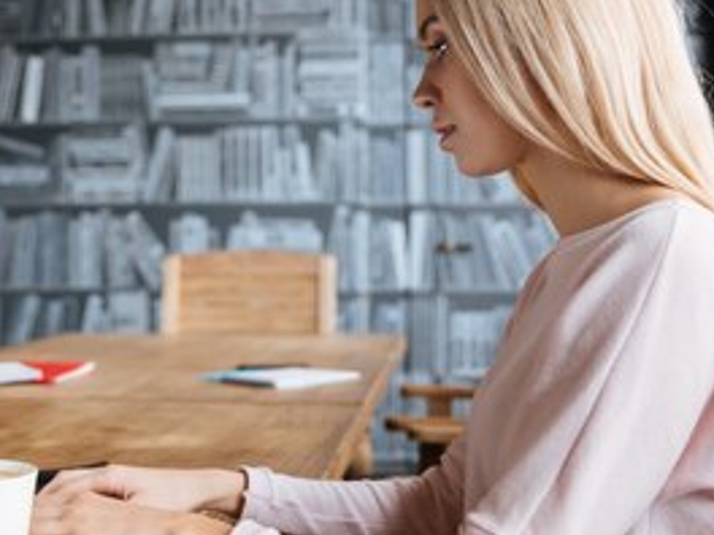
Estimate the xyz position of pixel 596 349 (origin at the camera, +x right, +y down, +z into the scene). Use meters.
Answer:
(0.17, 0.06, 0.94)

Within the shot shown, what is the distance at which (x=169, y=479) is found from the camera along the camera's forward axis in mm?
1155

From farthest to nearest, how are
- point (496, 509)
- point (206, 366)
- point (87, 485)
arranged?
point (206, 366), point (87, 485), point (496, 509)

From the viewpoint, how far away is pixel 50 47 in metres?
5.06

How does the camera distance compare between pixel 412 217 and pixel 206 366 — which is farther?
pixel 412 217

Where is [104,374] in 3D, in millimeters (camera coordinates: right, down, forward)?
(-448, 190, 2255)

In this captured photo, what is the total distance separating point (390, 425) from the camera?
7.87 ft

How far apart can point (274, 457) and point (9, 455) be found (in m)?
0.30

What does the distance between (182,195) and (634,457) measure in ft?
13.7

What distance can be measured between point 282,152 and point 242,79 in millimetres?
328

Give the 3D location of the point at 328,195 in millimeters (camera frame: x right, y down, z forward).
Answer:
(-112, -278, 4967)

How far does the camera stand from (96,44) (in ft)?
16.5

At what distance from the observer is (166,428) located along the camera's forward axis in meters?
1.67

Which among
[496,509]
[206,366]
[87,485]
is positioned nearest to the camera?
[496,509]

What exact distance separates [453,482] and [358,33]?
12.6 feet

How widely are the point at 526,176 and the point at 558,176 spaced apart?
0.24 ft

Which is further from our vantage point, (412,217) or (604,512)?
(412,217)

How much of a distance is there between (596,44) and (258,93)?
4003 millimetres

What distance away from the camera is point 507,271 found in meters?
5.07

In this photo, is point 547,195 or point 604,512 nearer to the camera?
point 604,512

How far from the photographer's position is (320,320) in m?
3.42

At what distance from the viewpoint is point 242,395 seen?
2.01 meters

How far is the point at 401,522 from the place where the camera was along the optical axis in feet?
4.01
